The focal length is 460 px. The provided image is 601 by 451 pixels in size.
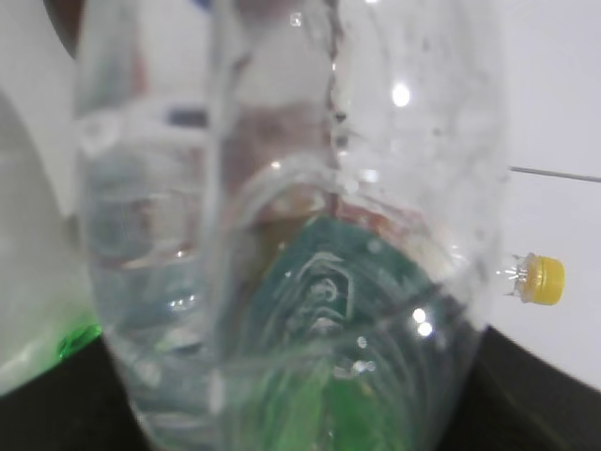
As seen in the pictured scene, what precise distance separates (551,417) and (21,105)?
16.9cm

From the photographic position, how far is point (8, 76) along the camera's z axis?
14.8cm

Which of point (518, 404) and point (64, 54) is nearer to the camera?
point (518, 404)

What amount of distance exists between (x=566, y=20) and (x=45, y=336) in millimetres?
391

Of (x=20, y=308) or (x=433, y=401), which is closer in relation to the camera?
(x=433, y=401)

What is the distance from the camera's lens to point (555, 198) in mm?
351

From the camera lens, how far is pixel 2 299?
16.0 cm

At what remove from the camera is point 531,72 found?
1.148ft

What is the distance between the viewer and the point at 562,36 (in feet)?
1.141

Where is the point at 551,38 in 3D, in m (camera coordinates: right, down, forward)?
(0.187, -0.128, 0.349)

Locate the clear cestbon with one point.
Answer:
(291, 243)

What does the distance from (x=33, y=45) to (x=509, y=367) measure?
0.168m

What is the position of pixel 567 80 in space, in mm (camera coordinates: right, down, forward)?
(198, -96, 348)

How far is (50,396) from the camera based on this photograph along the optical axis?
0.067 metres

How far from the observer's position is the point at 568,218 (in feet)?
1.151

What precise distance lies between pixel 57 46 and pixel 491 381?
172 mm

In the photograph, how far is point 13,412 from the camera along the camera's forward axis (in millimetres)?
63

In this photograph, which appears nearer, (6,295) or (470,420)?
(470,420)
